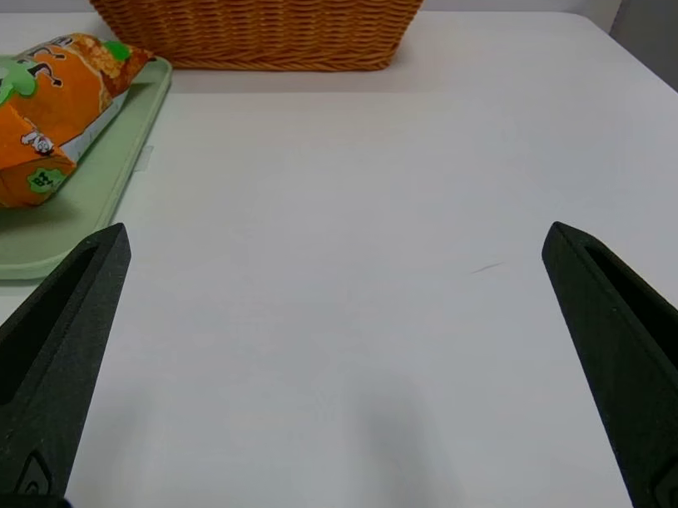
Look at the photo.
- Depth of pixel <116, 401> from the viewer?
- about 20.9 cm
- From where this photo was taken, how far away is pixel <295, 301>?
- about 25.7 cm
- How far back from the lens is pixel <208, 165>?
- about 34.3 cm
